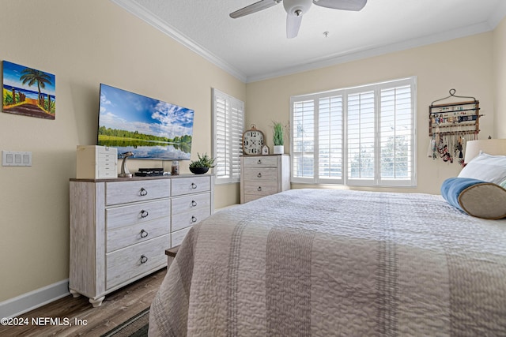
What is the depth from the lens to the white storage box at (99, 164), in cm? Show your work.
Opposite edges: (76, 161), (117, 161)
True span parallel to the image plane ≈ 32.6 cm
Span in pixels = 117 - 76 = 41 px
Focal length ≈ 230 px
Depth = focal length × true span / span in pixels = 230 × 32.6 / 41 = 182.9 cm
